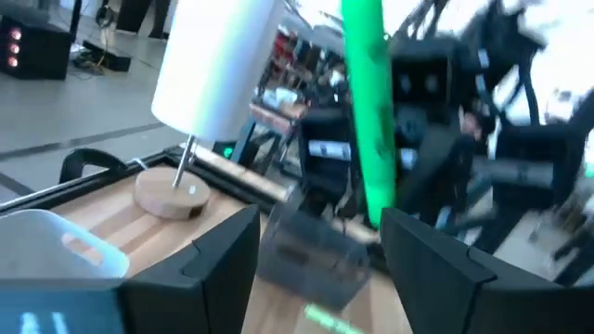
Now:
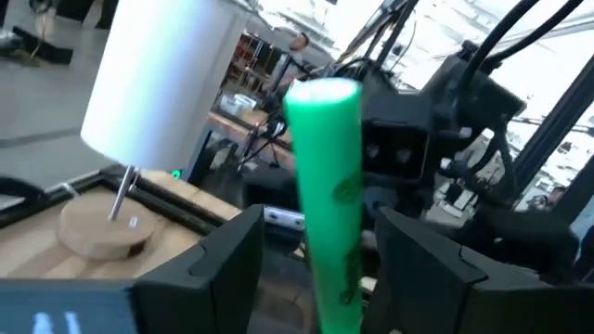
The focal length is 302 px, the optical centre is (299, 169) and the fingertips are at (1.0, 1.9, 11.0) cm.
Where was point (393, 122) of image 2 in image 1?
[419, 56]
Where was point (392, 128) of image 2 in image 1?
[420, 62]
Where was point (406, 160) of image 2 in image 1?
[434, 88]
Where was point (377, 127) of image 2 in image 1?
[407, 63]
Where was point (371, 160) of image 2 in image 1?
[405, 94]
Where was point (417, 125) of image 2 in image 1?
[439, 55]
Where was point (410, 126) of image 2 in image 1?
[434, 57]
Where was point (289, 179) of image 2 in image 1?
[337, 117]
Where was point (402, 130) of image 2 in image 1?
[428, 62]
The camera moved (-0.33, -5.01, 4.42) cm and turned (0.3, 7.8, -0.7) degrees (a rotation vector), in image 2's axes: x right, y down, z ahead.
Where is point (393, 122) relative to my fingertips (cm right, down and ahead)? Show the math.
Same point in image 1: (419, 56)
Lens distortion: small
With the camera's turn undone = (419, 56) rotated by (-0.3, -7.8, 0.7) degrees = (375, 64)
Parallax in y = 64 - 122 = -58 px
Pixels from centre = 64 - 169 = -105 px
Depth = (focal length * move down - pixels from centre * move ahead) / parallax = (302 * (-5.01) - (-105) * 4.42) / (-58) = (-1513.02 - (-464.1)) / (-58) = -1048.92 / (-58) = 18.1 cm
Right of the camera = (x - centre x) * depth / focal length = (393 - 299) * 18.1 / 302 = 5.6 cm
Down from the camera = (y - centre y) * depth / focal length = (122 - 169) * 18.1 / 302 = -2.8 cm
From the fingertips = (right, down, depth) - fingertips = (5.6, -2.8, 18.1) - (1.0, 1.9, 11.0) = (4.6, -4.7, 7.1) cm
Between the fingers? no
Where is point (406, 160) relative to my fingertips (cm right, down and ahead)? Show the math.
Same point in image 1: (434, 88)
Lens distortion: small
With the camera's turn undone = (434, 88) rotated by (-0.3, -7.8, 0.7) degrees = (388, 95)
Parallax in y = 95 - 160 = -65 px
Pixels from centre = 95 - 169 = -74 px
Depth = (focal length * move down - pixels from centre * move ahead) / parallax = (302 * (-5.01) - (-74) * 4.42) / (-65) = (-1513.02 - (-327.08)) / (-65) = -1185.94 / (-65) = 18.2 cm
Right of the camera = (x - centre x) * depth / focal length = (406 - 299) * 18.2 / 302 = 6.4 cm
Down from the camera = (y - centre y) * depth / focal length = (160 - 169) * 18.2 / 302 = -0.5 cm
From the fingertips = (right, down, depth) - fingertips = (6.4, -0.5, 18.2) - (1.0, 1.9, 11.0) = (5.4, -2.4, 7.2) cm
Between the fingers? no
